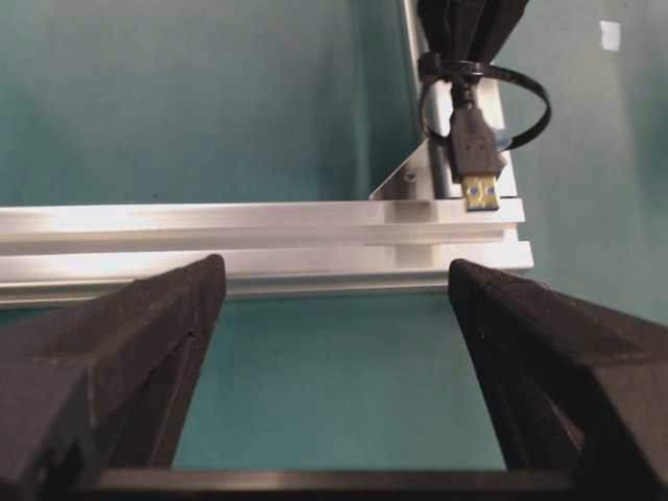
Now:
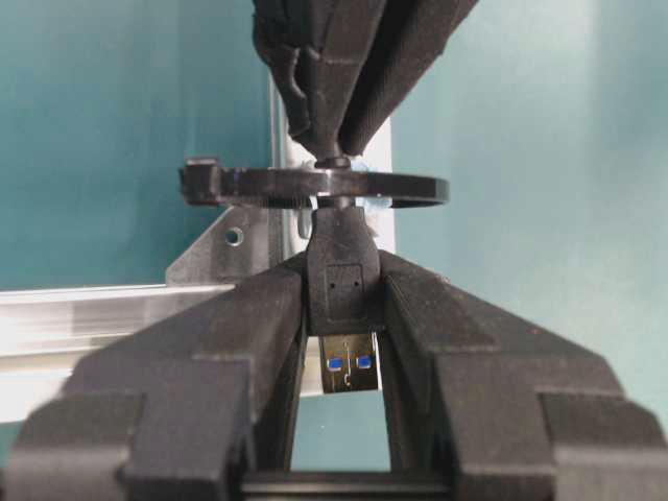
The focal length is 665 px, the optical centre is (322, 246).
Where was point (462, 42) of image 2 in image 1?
hidden
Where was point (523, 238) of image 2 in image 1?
[590, 203]
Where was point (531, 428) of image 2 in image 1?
on the gripper
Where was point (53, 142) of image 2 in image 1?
[275, 141]
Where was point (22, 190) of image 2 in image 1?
[256, 168]
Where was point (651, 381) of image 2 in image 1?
out of view
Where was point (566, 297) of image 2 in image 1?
[629, 244]
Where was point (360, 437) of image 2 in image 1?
hidden
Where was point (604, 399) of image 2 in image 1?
on the gripper
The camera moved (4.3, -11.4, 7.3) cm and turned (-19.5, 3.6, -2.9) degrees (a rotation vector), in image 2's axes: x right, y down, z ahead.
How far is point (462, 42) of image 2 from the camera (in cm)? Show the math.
In image 1: hidden, so can't triangulate
Depth by eye ≈ 21.6 cm
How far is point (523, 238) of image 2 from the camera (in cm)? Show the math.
In image 1: (590, 203)
Lens distortion: small
Corrected for the turn = (590, 203) rotated by (19.5, -3.6, 2.9) degrees = (569, -21)
Disparity in y = -21 - 238 = -259 px
Pixels from centre = -21 - 246 = -267 px
Depth = (focal length · move down - pixels from centre · move ahead) / disparity = (665 · (-11.4) - (-267) · 7.3) / (-259) = (-7581 - (-1949.1)) / (-259) = -5631.9 / (-259) = 21.7 cm
